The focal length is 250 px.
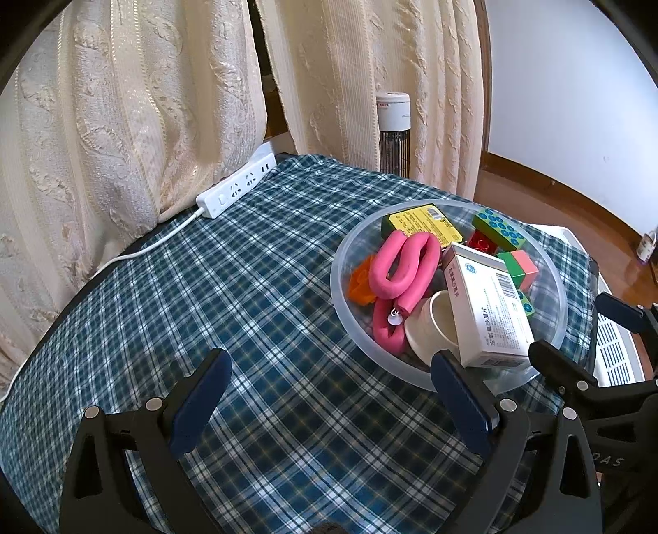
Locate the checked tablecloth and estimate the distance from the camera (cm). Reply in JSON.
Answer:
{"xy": [247, 288], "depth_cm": 26.4}

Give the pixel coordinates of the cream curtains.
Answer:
(123,123)

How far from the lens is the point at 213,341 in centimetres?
22.2

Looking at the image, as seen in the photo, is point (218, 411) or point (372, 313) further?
point (372, 313)

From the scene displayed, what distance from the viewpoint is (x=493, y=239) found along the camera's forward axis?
223 millimetres

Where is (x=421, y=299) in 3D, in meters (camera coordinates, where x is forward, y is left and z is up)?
(0.184, -0.070, -0.016)

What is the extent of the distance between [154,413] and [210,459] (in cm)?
13.6

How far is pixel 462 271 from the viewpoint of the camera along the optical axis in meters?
0.165

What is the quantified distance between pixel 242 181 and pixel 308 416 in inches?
15.85

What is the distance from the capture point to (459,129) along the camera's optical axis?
94.5 cm

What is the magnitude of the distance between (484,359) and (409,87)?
865mm

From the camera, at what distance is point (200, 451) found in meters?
0.148

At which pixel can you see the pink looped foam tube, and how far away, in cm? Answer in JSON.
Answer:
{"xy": [405, 263], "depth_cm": 18.6}

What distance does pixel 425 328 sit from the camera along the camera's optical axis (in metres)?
0.161

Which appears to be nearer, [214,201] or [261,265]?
[261,265]

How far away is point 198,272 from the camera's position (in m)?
0.299

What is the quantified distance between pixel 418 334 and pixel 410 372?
0.031 meters

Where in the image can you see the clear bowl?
[341,296]

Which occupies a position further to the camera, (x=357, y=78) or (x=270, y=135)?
(x=270, y=135)

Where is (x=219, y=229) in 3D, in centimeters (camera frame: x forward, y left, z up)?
(36.5, 17.3, 7.6)

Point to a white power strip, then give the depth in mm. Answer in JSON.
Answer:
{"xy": [237, 187], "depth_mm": 414}

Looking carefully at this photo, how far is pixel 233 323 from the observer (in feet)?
0.766
